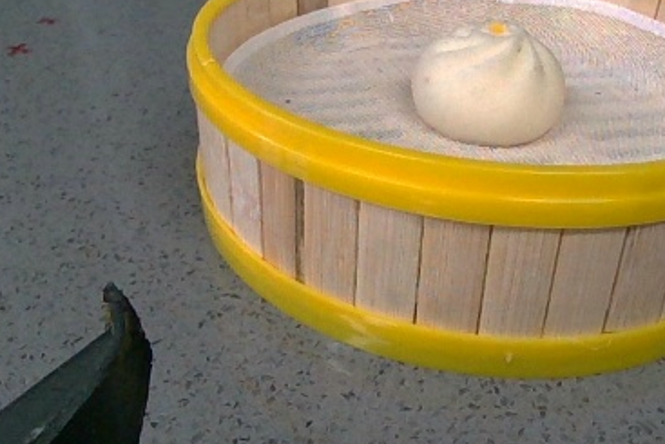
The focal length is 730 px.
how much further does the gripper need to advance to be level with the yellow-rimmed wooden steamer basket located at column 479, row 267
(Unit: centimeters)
7.3

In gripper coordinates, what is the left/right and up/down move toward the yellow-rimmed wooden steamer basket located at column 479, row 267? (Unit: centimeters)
1.7 right, 4.0 down

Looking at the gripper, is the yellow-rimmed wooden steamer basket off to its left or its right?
right

